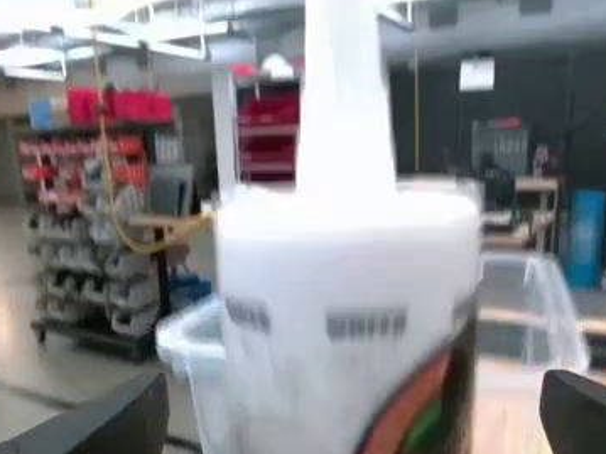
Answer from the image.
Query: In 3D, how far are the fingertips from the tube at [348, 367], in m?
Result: Roughly 0.03 metres.
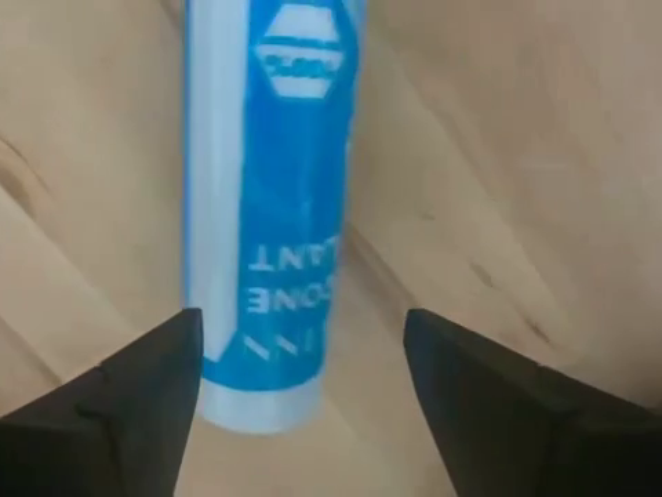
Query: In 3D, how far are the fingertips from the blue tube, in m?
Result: Roughly 0.03 metres.
